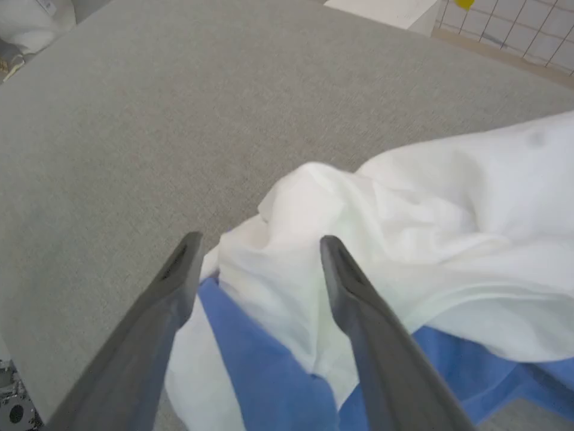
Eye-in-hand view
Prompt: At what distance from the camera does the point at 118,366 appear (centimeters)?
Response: 5.6 cm

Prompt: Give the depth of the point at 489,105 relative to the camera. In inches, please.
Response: 9.0 in

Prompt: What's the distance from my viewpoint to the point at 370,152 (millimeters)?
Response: 217 mm

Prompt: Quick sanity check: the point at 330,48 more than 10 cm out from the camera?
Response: Yes

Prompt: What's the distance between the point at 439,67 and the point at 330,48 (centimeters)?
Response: 9.2 cm

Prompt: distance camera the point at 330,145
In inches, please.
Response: 8.8 in

